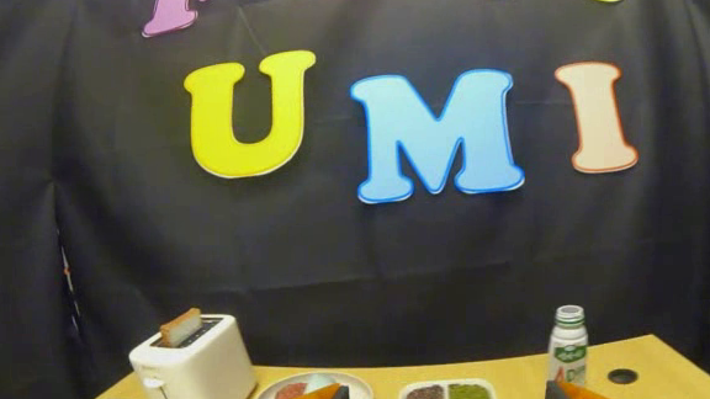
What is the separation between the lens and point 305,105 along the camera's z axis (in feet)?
2.815

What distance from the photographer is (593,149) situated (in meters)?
0.766

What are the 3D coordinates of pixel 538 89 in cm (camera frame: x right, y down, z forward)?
(38.4, -28.7, 78.8)

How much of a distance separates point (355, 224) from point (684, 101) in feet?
2.845

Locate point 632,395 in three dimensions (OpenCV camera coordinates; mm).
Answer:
(400, 341, 429)

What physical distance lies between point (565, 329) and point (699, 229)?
620 millimetres

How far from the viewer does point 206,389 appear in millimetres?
518

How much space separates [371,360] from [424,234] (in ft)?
1.125

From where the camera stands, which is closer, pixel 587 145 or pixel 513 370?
pixel 513 370

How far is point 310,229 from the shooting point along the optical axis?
0.851m

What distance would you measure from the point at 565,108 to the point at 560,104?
1.7 cm

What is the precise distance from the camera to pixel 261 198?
0.867 meters

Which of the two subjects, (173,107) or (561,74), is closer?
(561,74)

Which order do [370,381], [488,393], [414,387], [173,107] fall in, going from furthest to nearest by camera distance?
[173,107] → [370,381] → [414,387] → [488,393]

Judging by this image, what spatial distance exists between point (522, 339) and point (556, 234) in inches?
11.02

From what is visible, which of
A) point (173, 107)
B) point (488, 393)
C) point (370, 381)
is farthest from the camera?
point (173, 107)

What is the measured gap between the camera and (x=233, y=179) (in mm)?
877

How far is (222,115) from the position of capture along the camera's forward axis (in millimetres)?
885

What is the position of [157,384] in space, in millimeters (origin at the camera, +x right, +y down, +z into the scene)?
(-309, 288, 477)

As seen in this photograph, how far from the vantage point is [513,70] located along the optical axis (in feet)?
2.613

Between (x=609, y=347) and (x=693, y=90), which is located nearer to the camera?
(x=609, y=347)

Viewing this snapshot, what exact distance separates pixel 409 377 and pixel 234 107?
2.440 feet

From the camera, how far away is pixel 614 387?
18.47 inches
